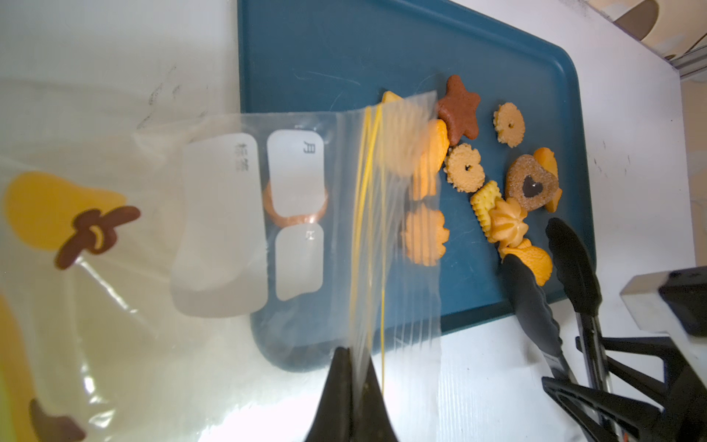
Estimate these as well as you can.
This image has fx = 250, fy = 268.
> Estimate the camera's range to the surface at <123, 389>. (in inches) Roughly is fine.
5 inches
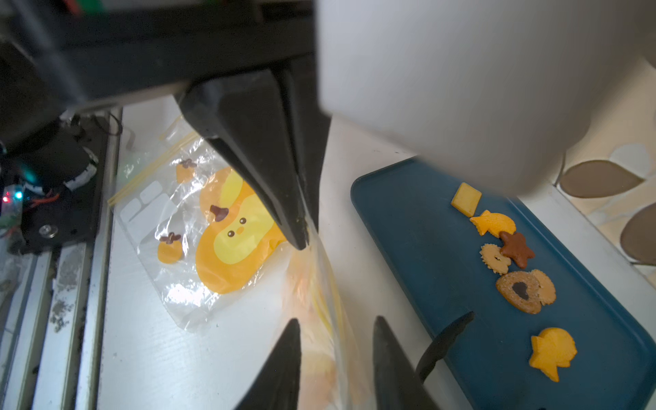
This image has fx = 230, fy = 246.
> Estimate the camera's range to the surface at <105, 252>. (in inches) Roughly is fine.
11 inches
